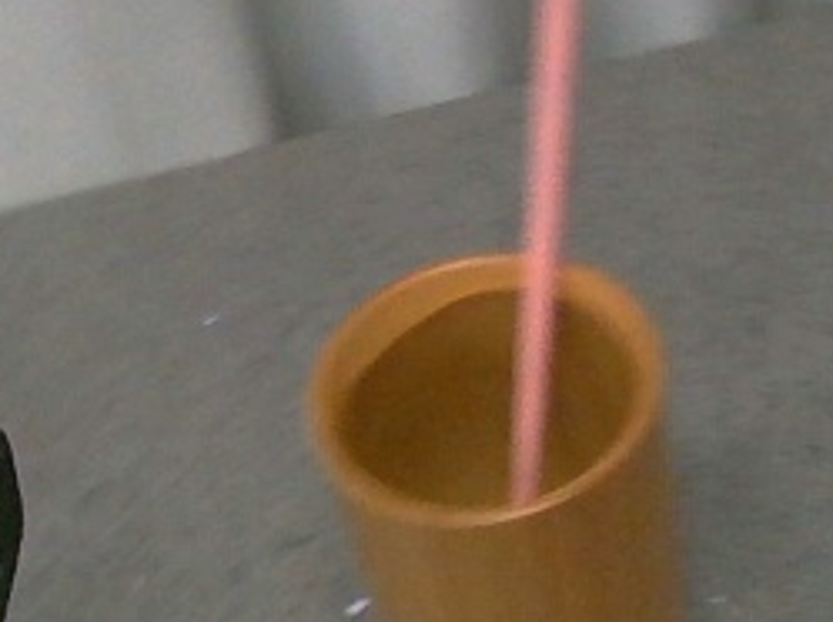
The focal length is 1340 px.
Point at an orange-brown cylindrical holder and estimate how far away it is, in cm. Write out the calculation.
Pixel: (533, 620)
Edge pixels: (359, 549), (673, 521)
Size in the image = √((673 - 359)² + (549 - 521)²) = 315 px
True size ≈ 7.3 cm
Depth = focal length · true size / size in the image = 1340 · 7.3 / 315 = 31.1 cm
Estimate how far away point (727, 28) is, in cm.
65.7
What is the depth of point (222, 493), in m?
0.451
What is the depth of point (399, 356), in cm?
33.3
